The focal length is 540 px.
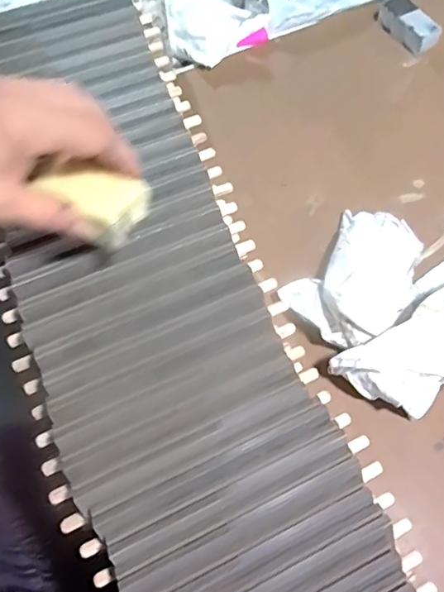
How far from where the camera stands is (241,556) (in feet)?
1.031

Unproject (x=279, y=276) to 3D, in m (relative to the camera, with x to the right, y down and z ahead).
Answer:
(0.052, -0.018, 0.483)

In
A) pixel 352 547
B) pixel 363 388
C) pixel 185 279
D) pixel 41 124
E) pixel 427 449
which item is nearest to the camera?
pixel 41 124

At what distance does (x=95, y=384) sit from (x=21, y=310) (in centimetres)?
7.3

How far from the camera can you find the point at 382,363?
411 mm

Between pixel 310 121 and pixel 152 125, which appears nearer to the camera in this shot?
pixel 152 125

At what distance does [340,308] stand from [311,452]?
143 millimetres

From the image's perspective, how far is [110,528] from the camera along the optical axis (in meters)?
0.320

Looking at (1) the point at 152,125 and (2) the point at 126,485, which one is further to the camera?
(1) the point at 152,125

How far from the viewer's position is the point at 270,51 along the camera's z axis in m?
0.610

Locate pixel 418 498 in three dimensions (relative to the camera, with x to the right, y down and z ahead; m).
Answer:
(0.181, 0.185, 0.491)

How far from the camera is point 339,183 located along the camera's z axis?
0.535 meters

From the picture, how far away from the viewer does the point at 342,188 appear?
1.749ft

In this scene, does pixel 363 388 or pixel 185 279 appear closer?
pixel 185 279

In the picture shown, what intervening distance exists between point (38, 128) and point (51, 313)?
0.134 metres

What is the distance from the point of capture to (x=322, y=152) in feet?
1.803

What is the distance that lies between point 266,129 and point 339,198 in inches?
4.22

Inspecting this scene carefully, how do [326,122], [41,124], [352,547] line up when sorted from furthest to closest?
[326,122] → [352,547] → [41,124]

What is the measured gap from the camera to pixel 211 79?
58.1cm

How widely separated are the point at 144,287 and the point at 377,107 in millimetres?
356

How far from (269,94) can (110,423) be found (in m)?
0.399

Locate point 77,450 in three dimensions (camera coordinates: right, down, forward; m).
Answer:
(-0.086, 0.093, 0.338)

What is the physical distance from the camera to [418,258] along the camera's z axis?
0.493m
